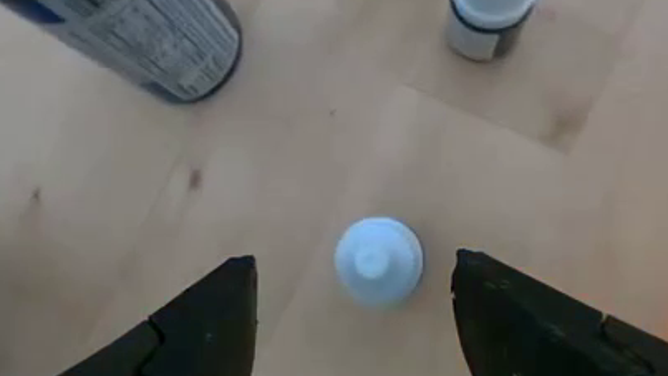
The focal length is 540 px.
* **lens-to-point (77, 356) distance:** 15 cm
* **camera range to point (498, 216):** 14 cm
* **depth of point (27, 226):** 15 cm
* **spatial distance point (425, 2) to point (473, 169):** 5 cm
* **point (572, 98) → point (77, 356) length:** 15 cm
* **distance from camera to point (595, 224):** 14 cm
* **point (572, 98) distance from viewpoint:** 14 cm
